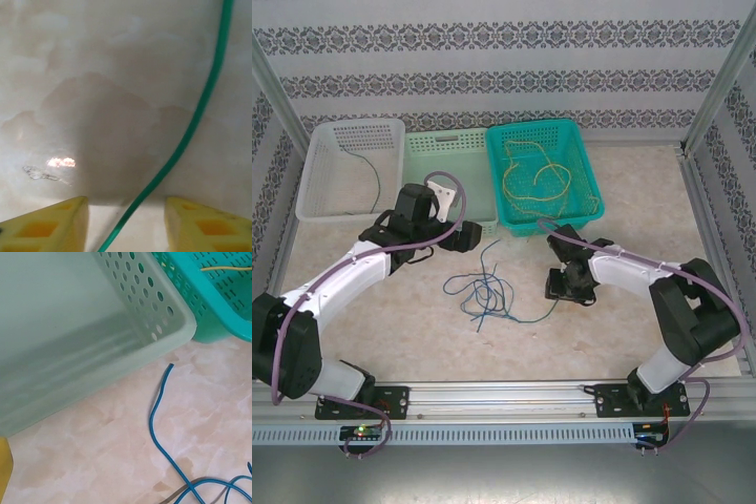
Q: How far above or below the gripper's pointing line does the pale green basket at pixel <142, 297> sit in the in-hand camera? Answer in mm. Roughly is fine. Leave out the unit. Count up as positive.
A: +4
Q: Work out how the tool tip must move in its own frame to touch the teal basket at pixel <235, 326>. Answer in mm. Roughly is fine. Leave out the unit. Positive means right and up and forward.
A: [+53, +6, +102]
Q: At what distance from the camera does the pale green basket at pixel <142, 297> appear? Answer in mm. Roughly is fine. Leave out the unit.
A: 247
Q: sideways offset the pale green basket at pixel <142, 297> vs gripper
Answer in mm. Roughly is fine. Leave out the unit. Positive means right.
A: -10
